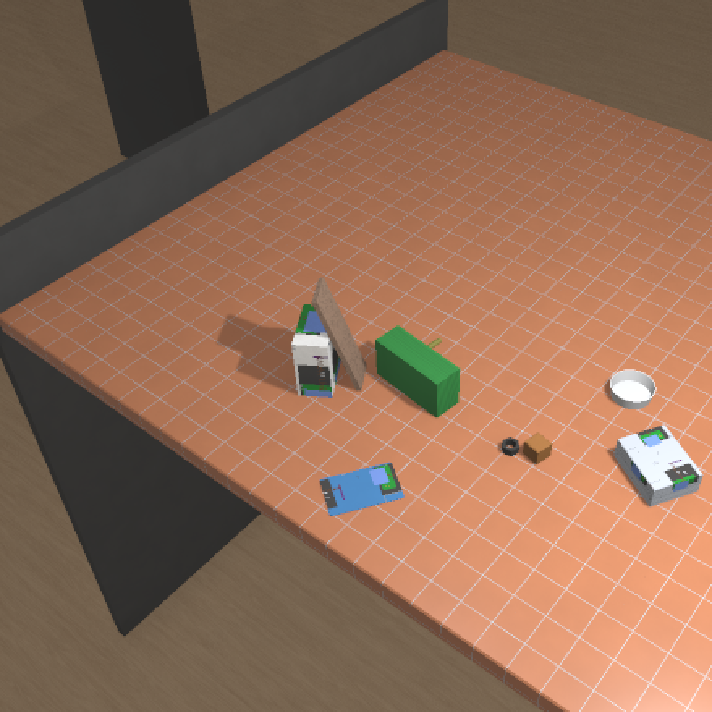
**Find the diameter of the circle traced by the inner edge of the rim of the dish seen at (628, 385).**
5.4 centimetres

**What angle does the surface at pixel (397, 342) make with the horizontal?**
1°

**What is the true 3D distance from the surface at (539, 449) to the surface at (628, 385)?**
17.5 centimetres

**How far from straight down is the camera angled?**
46°

